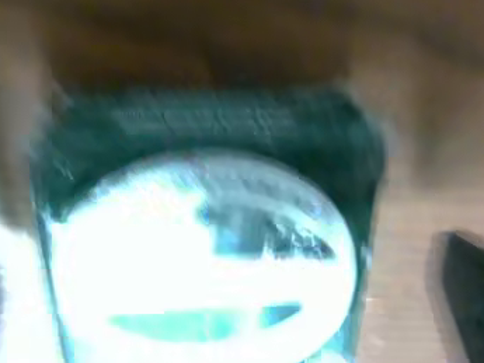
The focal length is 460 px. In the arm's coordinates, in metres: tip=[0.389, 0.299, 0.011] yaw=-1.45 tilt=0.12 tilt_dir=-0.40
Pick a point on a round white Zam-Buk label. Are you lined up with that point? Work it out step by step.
Round white Zam-Buk label: at (204, 257)
Where the gripper would land: (203, 282)
Error right in the picture ≈ 0.000 m
Error up in the picture ≈ 0.013 m
Picture right, in the arm's axes = (cos(yaw), sin(yaw)) = (cos(-1.45), sin(-1.45)) = (0.121, -0.993)
Picture up, in the arm's axes = (-sin(yaw), cos(yaw)) = (0.993, 0.121)
Move = error right · picture right + error up · picture up = 0.000 · (0.121, -0.993) + 0.013 · (0.993, 0.121) = (0.013, 0.002) m
Goal = tip + move = (0.389, 0.299) + (0.013, 0.002) = (0.402, 0.301) m
Distance to move = √(0.013² + 0.002²) = 0.013 m
Lined up (within 0.02 m)? 0.013 < 0.02, so yes
